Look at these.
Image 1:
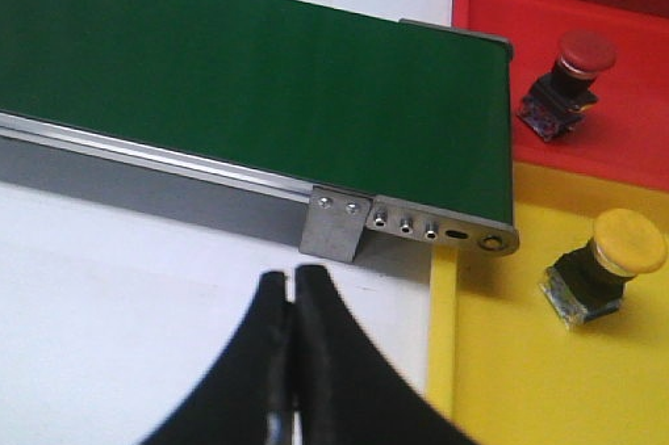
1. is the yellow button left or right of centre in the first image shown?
right
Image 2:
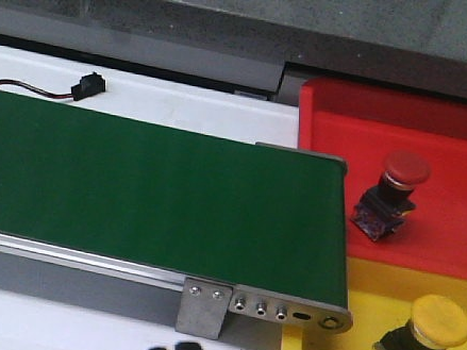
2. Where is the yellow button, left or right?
right
